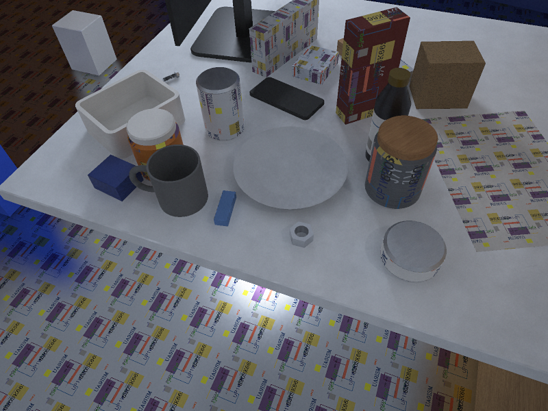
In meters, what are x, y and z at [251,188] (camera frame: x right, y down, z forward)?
(-0.037, -0.028, 0.679)

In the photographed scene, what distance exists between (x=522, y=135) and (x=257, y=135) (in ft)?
1.56

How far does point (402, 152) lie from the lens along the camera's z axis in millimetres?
572

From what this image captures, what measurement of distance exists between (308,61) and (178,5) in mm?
301

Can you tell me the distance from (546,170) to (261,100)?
1.709 ft

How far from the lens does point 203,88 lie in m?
0.69

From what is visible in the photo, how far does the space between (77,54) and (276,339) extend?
2028mm

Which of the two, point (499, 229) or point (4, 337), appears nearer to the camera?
point (499, 229)

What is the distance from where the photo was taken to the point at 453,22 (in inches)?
39.87

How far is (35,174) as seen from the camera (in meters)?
0.73

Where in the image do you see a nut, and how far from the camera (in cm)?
[301, 229], 63.4 cm

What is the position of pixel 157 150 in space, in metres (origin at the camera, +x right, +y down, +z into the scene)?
(-0.180, -0.085, 0.649)

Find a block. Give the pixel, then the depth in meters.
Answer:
(225, 208), 0.653 meters

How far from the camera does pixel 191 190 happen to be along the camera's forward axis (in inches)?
24.79

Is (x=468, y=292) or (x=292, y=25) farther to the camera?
(x=292, y=25)

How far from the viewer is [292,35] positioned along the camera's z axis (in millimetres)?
895

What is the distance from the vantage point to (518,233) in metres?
0.63

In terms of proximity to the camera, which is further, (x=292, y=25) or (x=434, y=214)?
(x=292, y=25)

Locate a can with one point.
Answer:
[412,251]

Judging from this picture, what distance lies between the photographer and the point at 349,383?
138.8 cm
